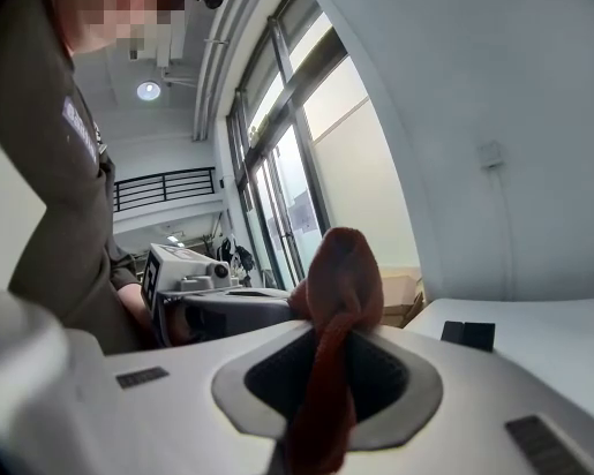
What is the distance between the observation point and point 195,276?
7.54 inches

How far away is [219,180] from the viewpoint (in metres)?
3.98

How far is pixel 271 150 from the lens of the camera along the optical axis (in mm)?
2226

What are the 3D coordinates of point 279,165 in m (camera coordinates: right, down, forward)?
(-0.236, -0.913, 2.137)

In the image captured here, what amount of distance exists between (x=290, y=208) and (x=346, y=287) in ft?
6.68

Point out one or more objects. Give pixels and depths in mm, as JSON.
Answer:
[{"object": "cloth", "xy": [335, 321], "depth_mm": 94}, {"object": "phone", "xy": [467, 336], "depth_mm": 227}]

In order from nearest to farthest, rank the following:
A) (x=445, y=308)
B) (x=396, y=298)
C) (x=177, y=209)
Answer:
1. (x=445, y=308)
2. (x=396, y=298)
3. (x=177, y=209)

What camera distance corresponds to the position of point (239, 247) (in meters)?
3.31

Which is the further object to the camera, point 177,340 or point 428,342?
point 177,340

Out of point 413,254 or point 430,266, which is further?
point 413,254

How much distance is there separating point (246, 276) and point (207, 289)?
3271mm

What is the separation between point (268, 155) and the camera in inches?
90.52

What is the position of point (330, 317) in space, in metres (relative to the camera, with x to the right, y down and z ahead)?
(0.019, 0.048, 0.096)

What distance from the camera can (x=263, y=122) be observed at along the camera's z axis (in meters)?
2.06

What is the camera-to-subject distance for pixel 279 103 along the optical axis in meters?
1.68

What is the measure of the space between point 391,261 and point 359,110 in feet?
3.72

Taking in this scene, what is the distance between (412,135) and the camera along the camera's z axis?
53.6 cm

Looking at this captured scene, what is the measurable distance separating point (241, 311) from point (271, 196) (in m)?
2.35
